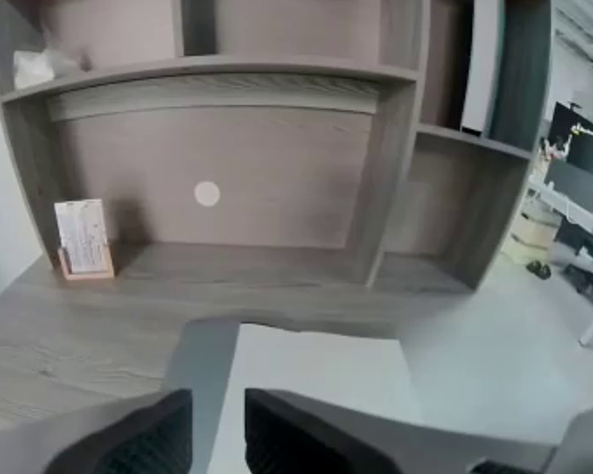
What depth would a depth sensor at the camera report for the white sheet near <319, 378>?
About 29.9 cm.
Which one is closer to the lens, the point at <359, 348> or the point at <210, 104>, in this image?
The point at <359, 348>.
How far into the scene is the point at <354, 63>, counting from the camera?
About 31.3 cm.
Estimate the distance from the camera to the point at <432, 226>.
About 60.6 cm.
